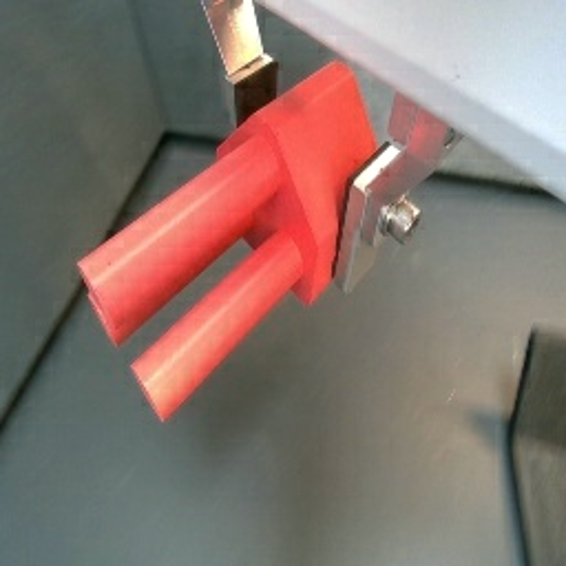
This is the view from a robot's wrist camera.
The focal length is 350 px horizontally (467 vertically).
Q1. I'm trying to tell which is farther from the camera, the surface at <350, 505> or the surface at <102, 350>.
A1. The surface at <102, 350>.

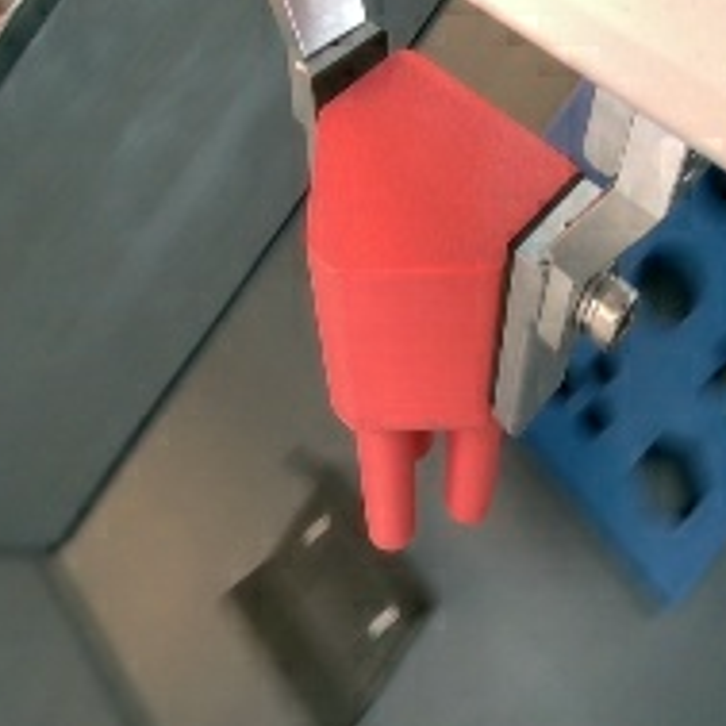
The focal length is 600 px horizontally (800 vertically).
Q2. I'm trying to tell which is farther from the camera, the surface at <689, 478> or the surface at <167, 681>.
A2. The surface at <167, 681>.

